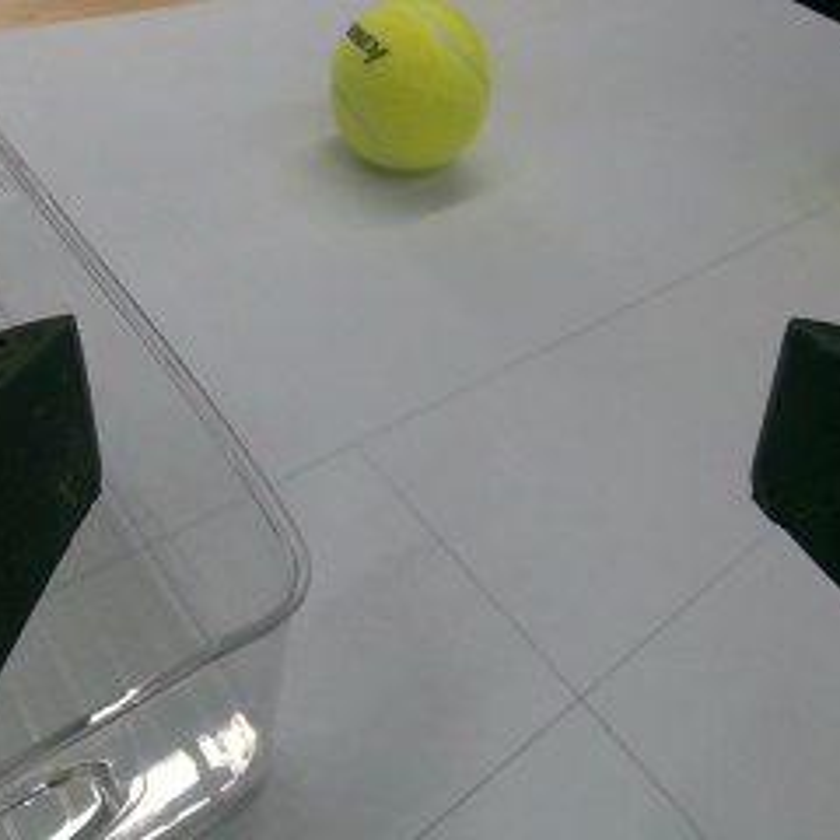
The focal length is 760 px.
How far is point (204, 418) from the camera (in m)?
0.122
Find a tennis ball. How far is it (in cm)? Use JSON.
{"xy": [411, 64], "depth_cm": 28.3}
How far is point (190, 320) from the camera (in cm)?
24.5
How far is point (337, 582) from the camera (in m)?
0.191
